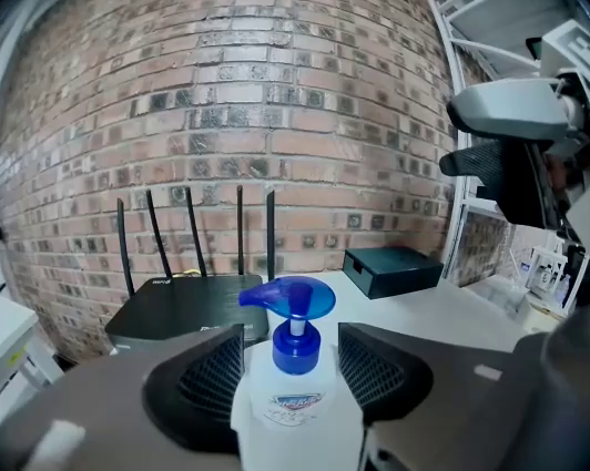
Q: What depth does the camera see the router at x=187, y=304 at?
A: It's about 0.23 meters away.
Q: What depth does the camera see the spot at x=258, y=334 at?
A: It's about 0.19 meters away.
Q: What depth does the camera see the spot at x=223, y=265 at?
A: It's about 0.41 meters away.
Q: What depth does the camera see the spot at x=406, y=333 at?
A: It's about 0.23 meters away.
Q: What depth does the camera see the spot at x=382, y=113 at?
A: It's about 0.38 meters away.
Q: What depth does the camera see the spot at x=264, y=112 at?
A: It's about 0.34 meters away.
